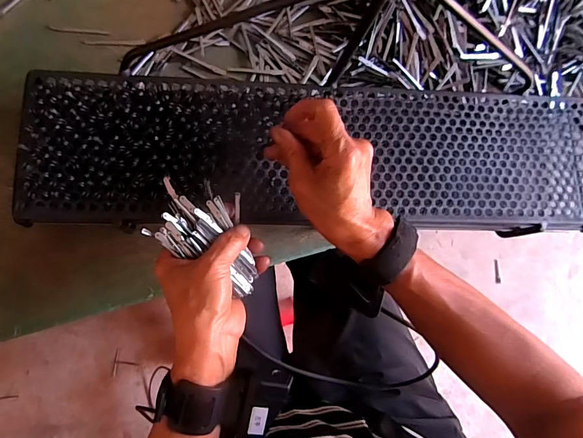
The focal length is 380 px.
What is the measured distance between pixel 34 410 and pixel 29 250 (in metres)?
0.72

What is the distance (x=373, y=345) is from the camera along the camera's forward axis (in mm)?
472

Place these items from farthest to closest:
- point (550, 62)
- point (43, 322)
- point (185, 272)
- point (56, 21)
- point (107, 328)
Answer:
point (107, 328) > point (550, 62) > point (56, 21) > point (43, 322) > point (185, 272)

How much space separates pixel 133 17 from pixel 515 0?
0.45 meters

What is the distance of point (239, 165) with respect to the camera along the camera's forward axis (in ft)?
1.19

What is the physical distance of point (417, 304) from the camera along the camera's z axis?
1.074 feet

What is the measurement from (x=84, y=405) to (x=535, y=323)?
3.881 feet

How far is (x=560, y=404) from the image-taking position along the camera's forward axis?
29.0 centimetres

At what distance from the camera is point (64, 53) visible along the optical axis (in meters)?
0.42

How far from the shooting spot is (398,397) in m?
0.45

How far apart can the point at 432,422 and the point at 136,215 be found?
0.40 meters

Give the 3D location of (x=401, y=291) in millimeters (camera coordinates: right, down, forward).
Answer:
(90, 60, 327)

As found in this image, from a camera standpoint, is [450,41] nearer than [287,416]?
No

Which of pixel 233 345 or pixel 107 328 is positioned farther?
pixel 107 328

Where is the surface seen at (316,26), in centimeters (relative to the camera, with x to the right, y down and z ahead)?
(3.0, -23.9, 47.9)

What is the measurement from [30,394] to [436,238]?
1.10m

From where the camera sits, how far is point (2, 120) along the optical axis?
1.329 feet

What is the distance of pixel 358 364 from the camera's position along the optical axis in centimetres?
46.1

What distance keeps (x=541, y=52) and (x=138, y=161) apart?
50.2 cm

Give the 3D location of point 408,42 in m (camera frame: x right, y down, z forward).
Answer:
(0.141, -0.214, 0.478)

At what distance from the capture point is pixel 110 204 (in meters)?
0.34

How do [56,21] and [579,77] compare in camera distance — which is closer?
[56,21]

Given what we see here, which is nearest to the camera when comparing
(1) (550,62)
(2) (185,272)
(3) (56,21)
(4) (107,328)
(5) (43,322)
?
(2) (185,272)
